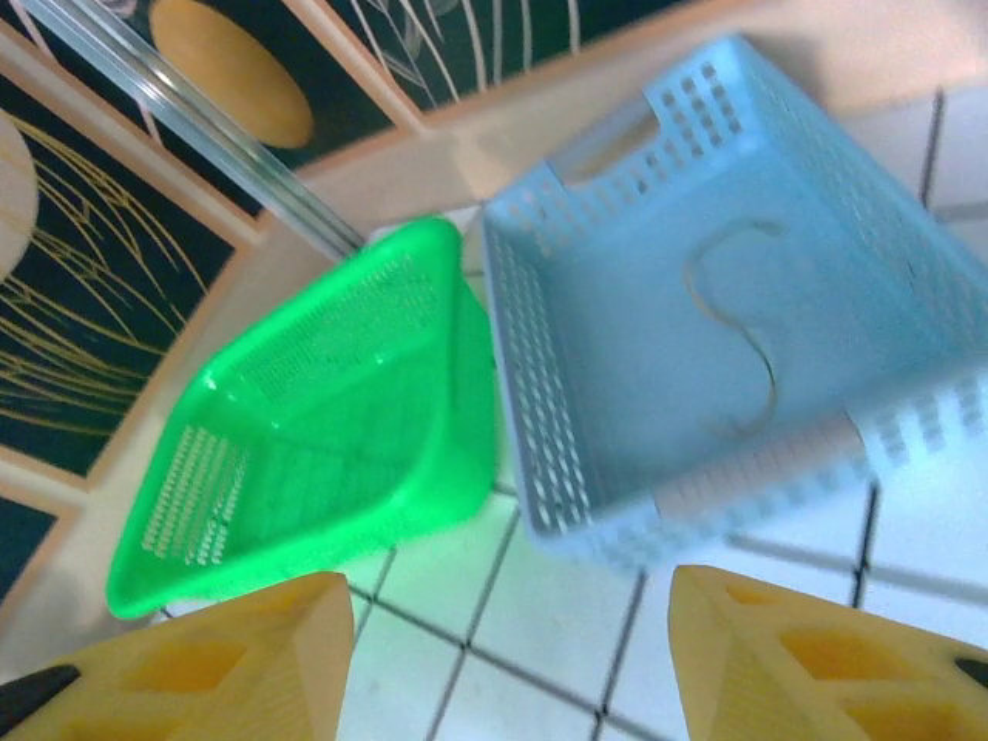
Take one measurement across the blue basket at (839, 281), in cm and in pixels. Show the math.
Real size: about 21.2 cm
Edges: (500, 373), (923, 210)
Size in pixels = sqrt((923 - 500)^2 + (373 - 210)^2) = 453 px
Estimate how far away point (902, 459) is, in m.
0.259
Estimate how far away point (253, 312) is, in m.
0.761
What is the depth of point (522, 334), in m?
0.400
